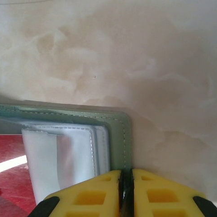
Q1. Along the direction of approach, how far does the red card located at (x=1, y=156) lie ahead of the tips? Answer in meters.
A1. Approximately 0.012 meters.

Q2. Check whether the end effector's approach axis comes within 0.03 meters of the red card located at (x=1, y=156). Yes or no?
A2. No.

